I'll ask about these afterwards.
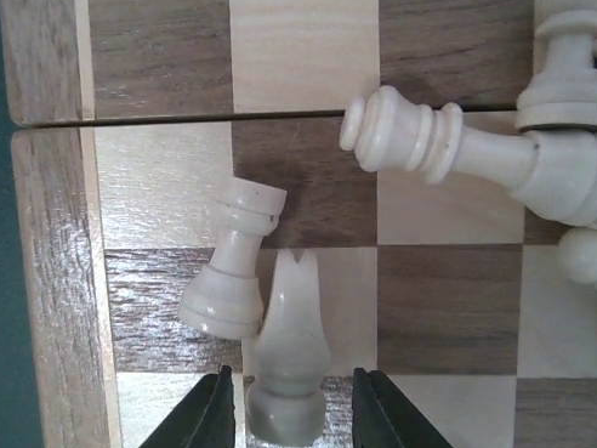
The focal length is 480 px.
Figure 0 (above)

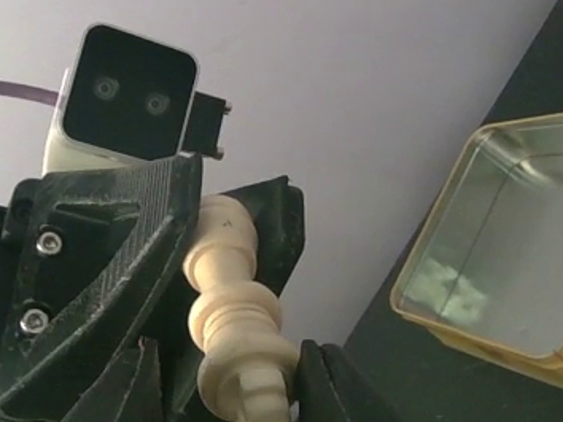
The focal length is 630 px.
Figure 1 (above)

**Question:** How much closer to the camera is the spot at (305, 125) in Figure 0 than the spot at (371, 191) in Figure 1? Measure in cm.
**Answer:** 63.1

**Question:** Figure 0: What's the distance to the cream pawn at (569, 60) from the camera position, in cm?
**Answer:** 8.7

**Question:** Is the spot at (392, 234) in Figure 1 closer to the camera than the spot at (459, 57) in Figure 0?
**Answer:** No

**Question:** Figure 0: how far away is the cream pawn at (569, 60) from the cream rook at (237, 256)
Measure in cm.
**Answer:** 7.1

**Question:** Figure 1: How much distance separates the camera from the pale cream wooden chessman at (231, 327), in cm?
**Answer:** 9.8

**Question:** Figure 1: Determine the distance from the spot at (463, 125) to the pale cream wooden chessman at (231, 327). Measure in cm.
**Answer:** 70.0

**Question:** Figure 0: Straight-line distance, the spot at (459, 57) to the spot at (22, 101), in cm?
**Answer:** 9.4

